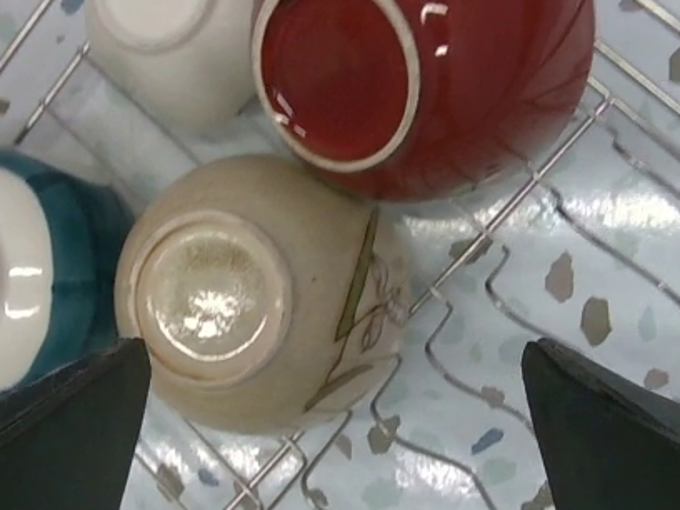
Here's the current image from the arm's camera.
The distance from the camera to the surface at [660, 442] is 86 mm.
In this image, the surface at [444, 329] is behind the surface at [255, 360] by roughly 78 mm.
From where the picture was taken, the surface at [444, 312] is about 291 mm away.
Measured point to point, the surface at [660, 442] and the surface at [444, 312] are 204 mm apart.
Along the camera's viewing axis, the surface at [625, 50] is 274 mm out.
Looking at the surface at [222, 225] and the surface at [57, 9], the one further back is the surface at [57, 9].
